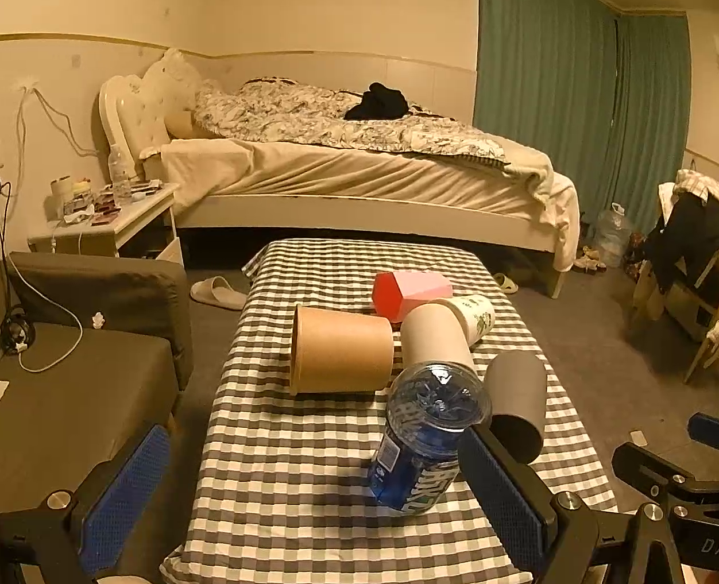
- please estimate depth for the point at (x=393, y=261)
A) 0.607 metres B) 1.094 metres
- A) 0.607 metres
- I need to know which of the point at (x=130, y=483) and the point at (x=73, y=359) is farther from the camera.
A) the point at (x=130, y=483) B) the point at (x=73, y=359)
- B) the point at (x=73, y=359)
- Relative to the point at (x=324, y=552), how far back does the point at (x=313, y=385) sit?
A) 0.038 metres B) 0.097 metres C) 0.061 metres
- B) 0.097 metres
- How do the point at (x=317, y=506) and the point at (x=62, y=208) compare, which is closer to the camera?
A) the point at (x=317, y=506) B) the point at (x=62, y=208)
- A) the point at (x=317, y=506)
- Taking depth into account, what's the distance between the point at (x=317, y=506) and the point at (x=73, y=359)?
A) 0.671 metres B) 0.410 metres
- A) 0.671 metres
